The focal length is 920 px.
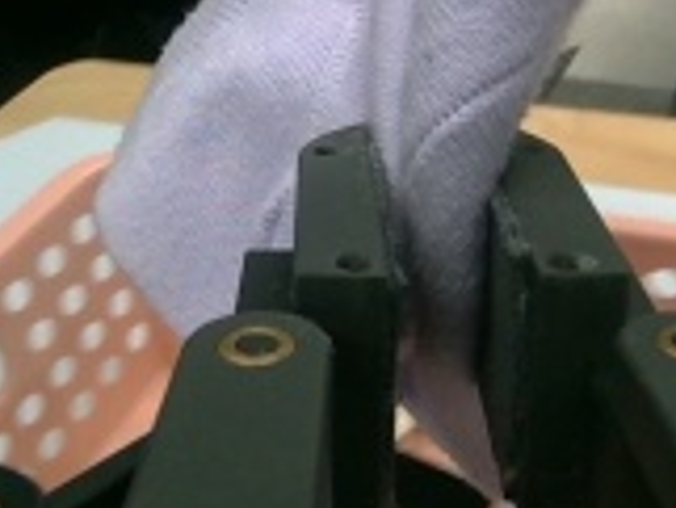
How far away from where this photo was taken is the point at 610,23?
1.759m

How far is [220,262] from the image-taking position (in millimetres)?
141

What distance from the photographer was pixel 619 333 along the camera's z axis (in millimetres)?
72

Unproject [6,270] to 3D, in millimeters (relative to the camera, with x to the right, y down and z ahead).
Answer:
(-92, 4, 256)

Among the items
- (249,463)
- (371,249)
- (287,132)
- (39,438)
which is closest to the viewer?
(249,463)

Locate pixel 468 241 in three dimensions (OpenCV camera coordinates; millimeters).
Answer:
(13, -1, 91)

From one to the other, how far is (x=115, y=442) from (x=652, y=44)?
5.209 ft

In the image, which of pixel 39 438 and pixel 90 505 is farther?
pixel 39 438

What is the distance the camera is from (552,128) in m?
0.434

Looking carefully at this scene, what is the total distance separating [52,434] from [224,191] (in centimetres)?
16.9

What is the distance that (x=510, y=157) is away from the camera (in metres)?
0.096

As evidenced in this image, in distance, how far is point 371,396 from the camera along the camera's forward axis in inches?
3.11

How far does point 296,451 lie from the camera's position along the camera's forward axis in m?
0.060

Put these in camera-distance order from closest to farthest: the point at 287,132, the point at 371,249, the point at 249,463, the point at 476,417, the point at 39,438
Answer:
the point at 249,463
the point at 371,249
the point at 476,417
the point at 287,132
the point at 39,438

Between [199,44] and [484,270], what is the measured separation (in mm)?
67

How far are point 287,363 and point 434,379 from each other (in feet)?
0.118

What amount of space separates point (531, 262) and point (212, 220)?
0.072m

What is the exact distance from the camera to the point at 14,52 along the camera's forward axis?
1.348 m

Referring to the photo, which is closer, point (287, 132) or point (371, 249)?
point (371, 249)

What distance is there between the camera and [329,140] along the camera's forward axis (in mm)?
104

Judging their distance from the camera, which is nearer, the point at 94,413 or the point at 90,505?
the point at 90,505

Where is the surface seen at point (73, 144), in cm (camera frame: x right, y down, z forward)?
(-13.4, -5.6, 46.1)
